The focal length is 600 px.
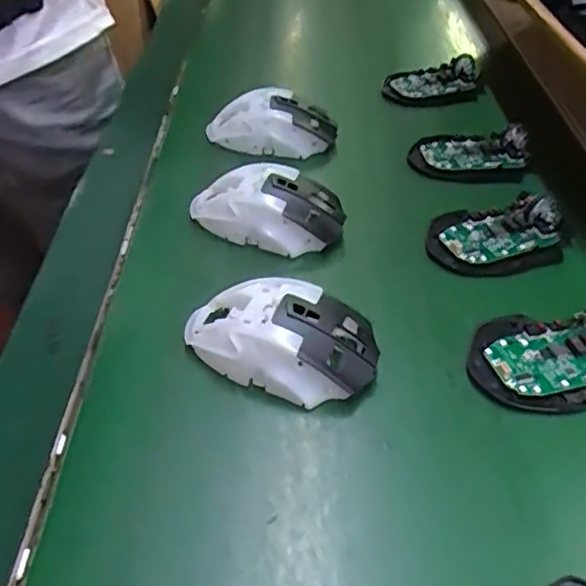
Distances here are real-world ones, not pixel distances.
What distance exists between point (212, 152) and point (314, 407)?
0.911ft

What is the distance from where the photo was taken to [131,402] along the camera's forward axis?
344mm

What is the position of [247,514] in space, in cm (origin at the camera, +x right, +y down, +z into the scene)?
(-2.3, 11.0, 29.7)

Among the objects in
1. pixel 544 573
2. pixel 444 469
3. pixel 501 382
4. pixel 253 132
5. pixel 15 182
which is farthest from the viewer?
pixel 15 182

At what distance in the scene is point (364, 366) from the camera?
33.8 cm

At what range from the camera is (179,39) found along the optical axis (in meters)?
0.64

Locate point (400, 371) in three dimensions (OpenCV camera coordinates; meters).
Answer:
(0.063, 0.046, 0.351)

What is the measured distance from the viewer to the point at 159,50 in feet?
1.87

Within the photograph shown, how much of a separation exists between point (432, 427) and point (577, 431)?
8.2 cm

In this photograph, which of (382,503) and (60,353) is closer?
(382,503)

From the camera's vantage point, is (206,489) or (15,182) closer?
(206,489)

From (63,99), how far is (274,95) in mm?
216

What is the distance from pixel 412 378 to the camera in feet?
1.14

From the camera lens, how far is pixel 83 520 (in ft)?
0.97

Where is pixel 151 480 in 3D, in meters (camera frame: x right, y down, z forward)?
(-0.075, 0.099, 0.314)

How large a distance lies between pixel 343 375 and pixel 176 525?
0.384 ft

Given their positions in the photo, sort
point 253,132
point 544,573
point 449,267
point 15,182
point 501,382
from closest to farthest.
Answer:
1. point 544,573
2. point 501,382
3. point 449,267
4. point 253,132
5. point 15,182

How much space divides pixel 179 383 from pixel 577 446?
0.737ft

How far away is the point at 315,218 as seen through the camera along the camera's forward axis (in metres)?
0.43

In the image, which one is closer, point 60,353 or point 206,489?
point 206,489

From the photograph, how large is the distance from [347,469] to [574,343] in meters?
0.17

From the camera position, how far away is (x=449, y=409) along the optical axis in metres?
0.34

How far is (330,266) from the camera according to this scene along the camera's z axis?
0.42m
